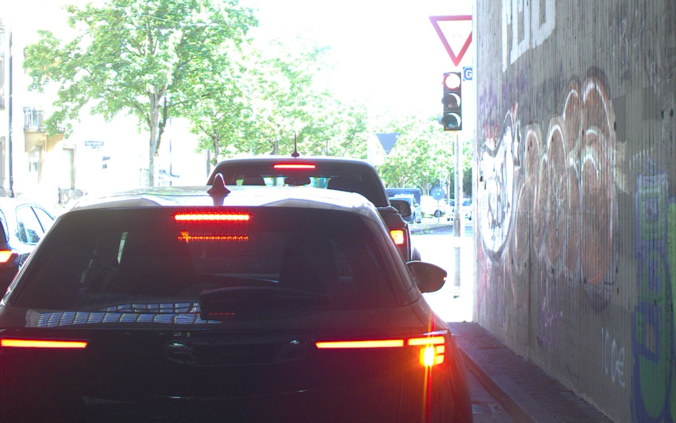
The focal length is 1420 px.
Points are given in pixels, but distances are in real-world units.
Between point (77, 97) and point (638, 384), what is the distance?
173 ft

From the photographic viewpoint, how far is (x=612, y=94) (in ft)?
29.7

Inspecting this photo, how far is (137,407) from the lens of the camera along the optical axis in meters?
4.37

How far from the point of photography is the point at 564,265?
1084 cm

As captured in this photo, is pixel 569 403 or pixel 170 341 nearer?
pixel 170 341

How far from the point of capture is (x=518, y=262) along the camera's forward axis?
13283 mm

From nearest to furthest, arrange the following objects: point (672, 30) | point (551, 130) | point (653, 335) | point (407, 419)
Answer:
point (407, 419)
point (672, 30)
point (653, 335)
point (551, 130)

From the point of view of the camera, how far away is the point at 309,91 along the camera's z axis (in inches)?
3060

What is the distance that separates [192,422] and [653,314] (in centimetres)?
427

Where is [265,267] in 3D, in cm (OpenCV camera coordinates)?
(-24, 19, 475)

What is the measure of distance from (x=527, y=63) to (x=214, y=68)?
151ft

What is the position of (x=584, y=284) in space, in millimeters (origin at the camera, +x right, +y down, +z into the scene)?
(1758, 513, 10078)

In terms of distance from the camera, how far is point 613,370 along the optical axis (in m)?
9.02

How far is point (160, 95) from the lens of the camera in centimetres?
5955

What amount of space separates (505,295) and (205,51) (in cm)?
4408

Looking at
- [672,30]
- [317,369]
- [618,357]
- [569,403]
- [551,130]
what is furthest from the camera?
[551,130]

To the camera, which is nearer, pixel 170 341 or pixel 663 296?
pixel 170 341

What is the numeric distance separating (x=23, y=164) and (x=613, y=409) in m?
54.0

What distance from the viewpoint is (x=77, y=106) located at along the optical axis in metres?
58.8

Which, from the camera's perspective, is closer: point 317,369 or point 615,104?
point 317,369

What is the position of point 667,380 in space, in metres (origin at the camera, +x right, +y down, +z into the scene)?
(1.77, 0.90, 7.59)

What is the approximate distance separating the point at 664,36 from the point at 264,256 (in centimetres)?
371

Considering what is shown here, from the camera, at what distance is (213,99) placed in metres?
59.7
